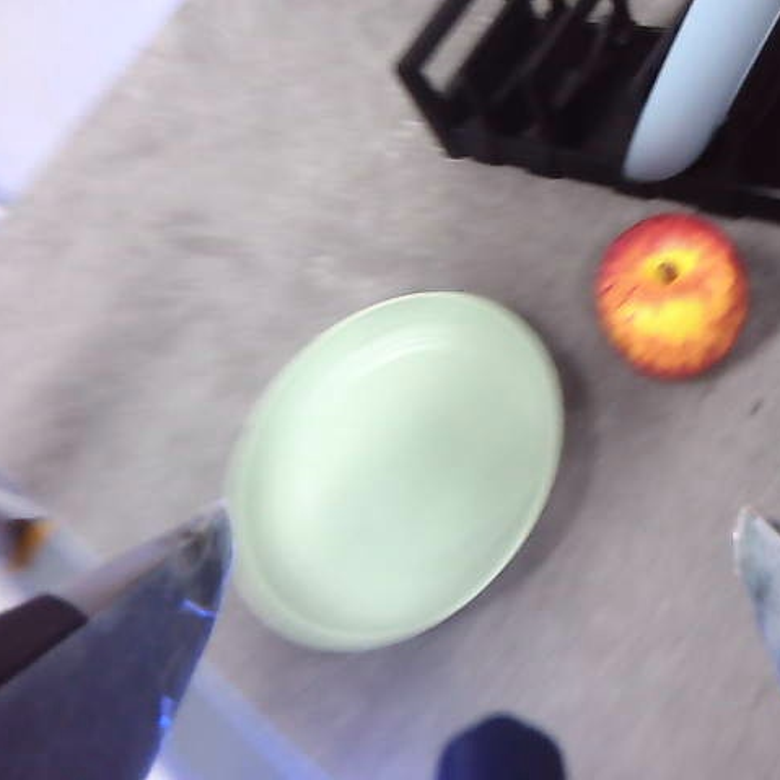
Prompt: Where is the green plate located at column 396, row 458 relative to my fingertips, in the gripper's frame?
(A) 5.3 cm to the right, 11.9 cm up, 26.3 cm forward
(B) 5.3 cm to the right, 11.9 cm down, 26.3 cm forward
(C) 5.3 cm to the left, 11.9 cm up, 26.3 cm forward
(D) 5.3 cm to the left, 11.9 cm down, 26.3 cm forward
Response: D

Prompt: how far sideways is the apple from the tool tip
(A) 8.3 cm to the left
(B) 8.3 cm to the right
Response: B

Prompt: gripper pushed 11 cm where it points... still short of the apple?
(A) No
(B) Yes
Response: B

